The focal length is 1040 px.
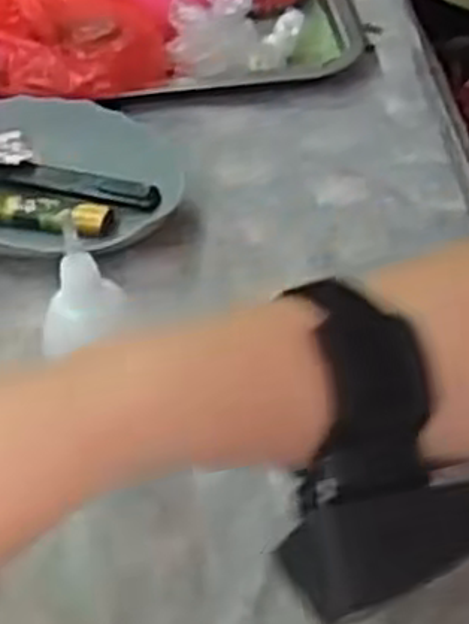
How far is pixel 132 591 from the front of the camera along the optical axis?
0.394 metres

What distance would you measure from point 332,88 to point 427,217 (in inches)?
5.06

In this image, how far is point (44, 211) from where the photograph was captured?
53.7 cm

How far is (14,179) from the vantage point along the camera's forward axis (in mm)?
559

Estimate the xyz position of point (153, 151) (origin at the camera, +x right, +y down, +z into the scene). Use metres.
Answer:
(-0.046, -0.091, 0.584)

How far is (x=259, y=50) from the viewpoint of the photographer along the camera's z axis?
2.078 ft

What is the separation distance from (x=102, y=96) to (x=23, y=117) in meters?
0.048

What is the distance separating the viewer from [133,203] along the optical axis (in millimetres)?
539

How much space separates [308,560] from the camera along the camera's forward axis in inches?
12.93

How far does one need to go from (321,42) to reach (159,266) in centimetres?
23.2

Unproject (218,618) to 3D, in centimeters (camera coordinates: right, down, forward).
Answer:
(-0.6, 10.6, 38.6)

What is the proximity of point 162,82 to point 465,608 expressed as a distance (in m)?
0.345

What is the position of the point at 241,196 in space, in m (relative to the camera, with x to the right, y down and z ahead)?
(0.004, -0.062, 0.559)

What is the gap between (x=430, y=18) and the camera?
3.800 ft

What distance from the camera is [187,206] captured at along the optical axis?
0.547 m

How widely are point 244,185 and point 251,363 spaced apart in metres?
0.256

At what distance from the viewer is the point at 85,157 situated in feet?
1.867
